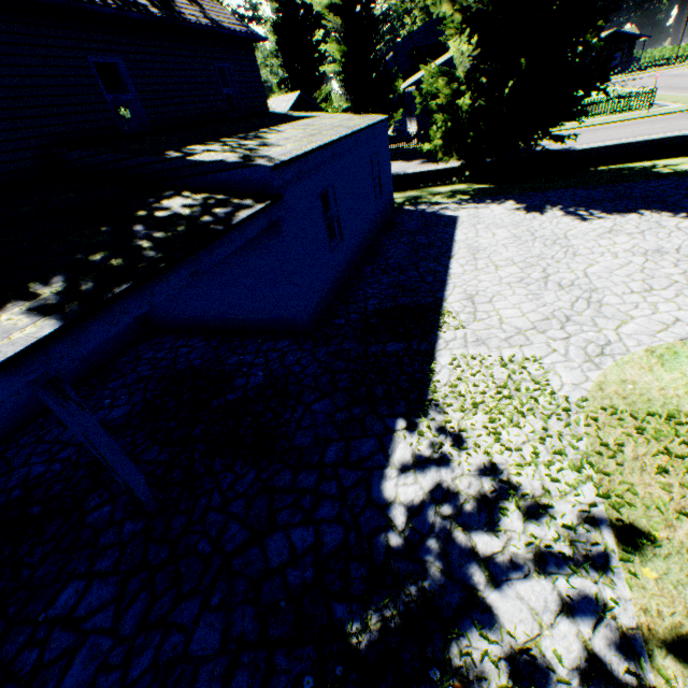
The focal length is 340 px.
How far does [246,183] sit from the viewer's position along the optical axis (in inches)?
248

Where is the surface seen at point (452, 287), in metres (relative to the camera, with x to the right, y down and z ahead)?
(2.65, -1.39, 8.45)

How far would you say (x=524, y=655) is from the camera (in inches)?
116

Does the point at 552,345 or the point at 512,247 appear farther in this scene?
the point at 512,247

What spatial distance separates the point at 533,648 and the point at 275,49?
62625 millimetres

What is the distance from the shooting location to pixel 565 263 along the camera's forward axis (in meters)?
8.40

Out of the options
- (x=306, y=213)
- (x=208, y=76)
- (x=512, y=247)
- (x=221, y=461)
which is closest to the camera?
(x=221, y=461)

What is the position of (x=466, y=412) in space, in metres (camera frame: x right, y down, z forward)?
(1.84, 1.03, 5.20)

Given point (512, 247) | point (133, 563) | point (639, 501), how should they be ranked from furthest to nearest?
point (512, 247) → point (133, 563) → point (639, 501)

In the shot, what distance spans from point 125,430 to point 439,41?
47317mm

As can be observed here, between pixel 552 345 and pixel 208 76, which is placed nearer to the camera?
pixel 552 345

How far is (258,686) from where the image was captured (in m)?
3.08

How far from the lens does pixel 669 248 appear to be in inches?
319

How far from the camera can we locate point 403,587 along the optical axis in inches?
138

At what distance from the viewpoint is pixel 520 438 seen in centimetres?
466

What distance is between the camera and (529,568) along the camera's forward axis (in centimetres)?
344

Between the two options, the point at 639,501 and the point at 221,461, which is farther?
the point at 221,461

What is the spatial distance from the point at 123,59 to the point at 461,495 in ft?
40.3

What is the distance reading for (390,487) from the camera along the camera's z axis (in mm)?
4418

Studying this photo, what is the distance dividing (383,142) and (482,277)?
26.5ft

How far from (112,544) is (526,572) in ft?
16.2

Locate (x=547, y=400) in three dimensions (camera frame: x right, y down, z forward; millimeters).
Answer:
(2989, 828, 5047)

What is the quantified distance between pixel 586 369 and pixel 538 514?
2.78 m
